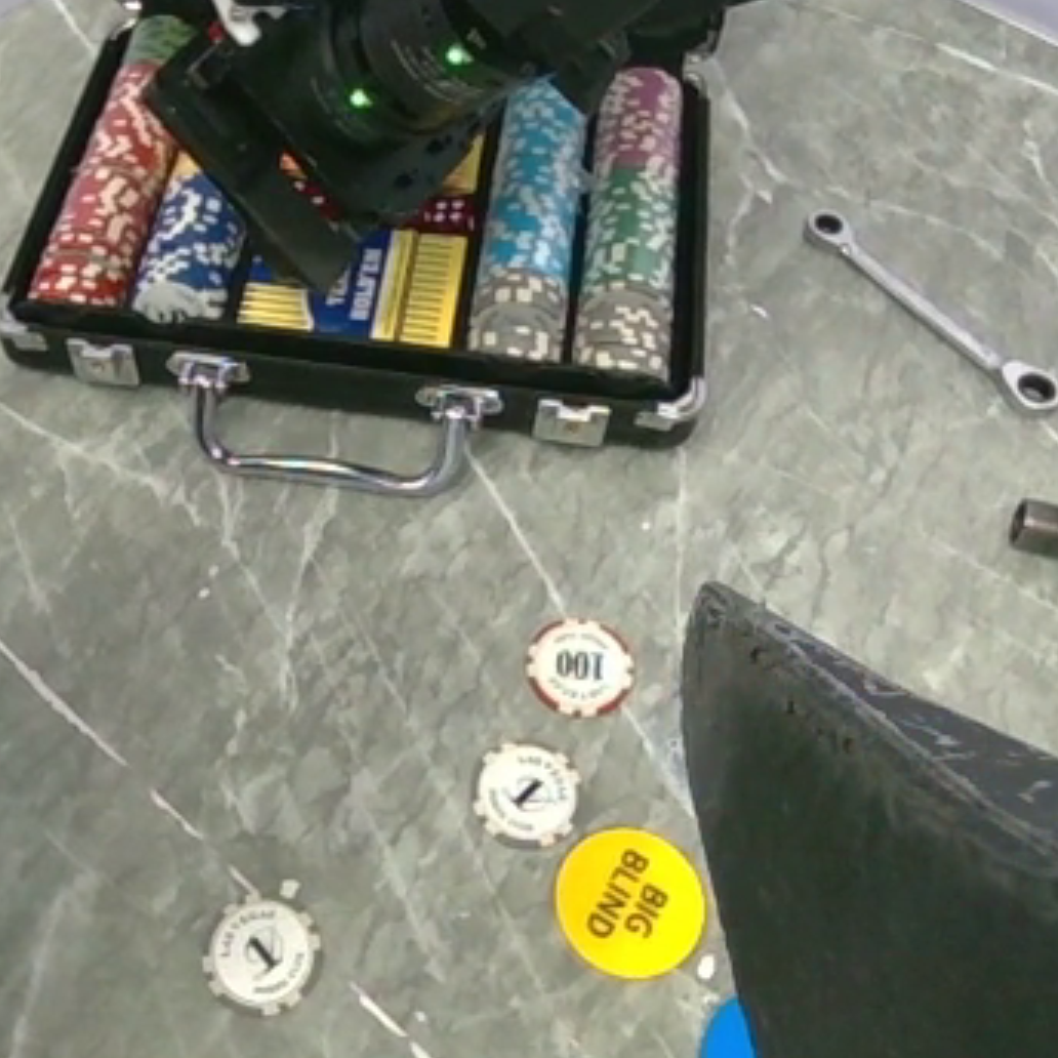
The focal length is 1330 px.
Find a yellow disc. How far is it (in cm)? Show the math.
Position in the image: (628, 893)
Opposite edges: (560, 869), (698, 938)
Apparent size = sqrt((698 - 560)^2 + (938 - 869)^2) = 154 px
Real size: about 5.0 cm
Distance from the camera = focal length * real size / apparent size = 1330 * 5.0 / 154 = 43.2 cm
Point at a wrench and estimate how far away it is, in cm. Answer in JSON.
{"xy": [1028, 379], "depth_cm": 57.0}
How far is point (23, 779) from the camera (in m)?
0.484
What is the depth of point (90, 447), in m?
0.567
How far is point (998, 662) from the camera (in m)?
0.501
